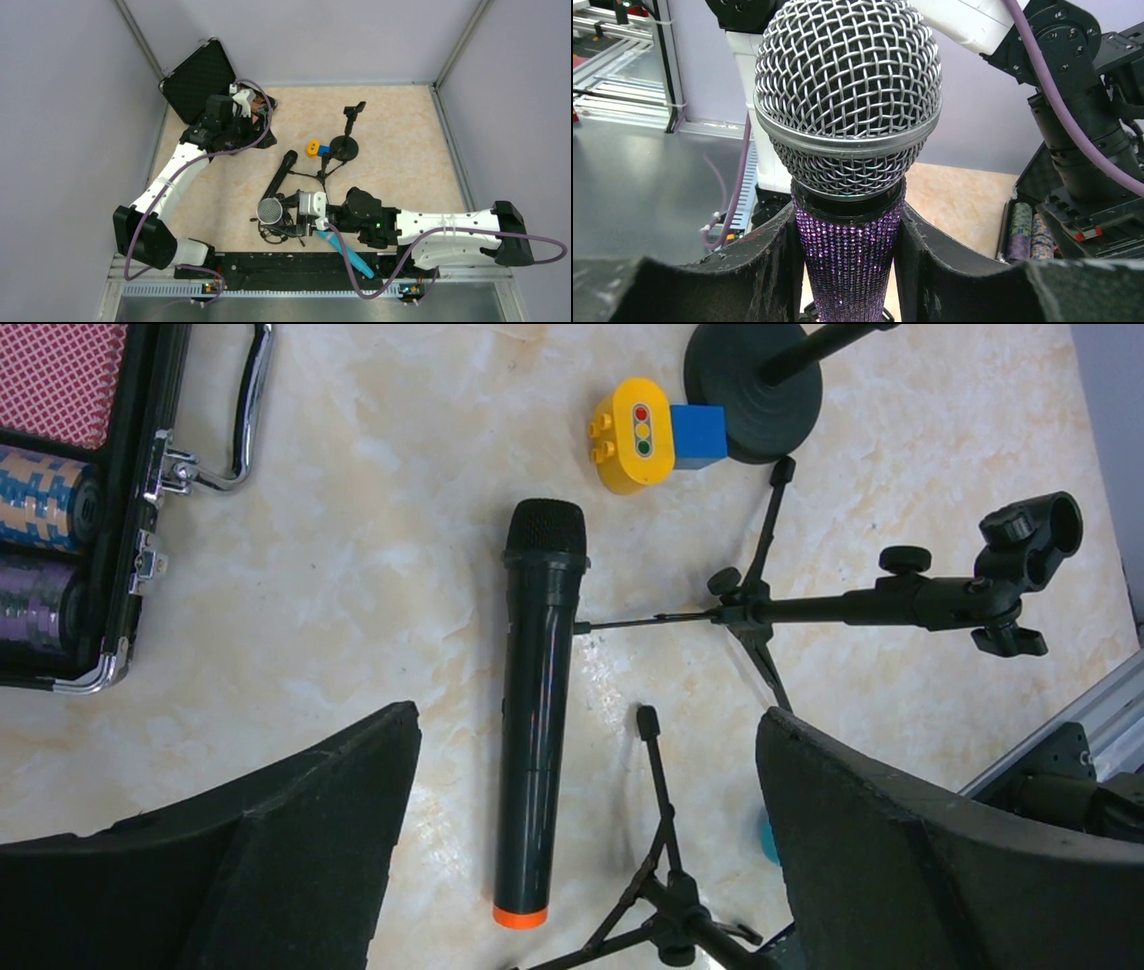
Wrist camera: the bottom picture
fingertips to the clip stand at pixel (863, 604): 0.19 m
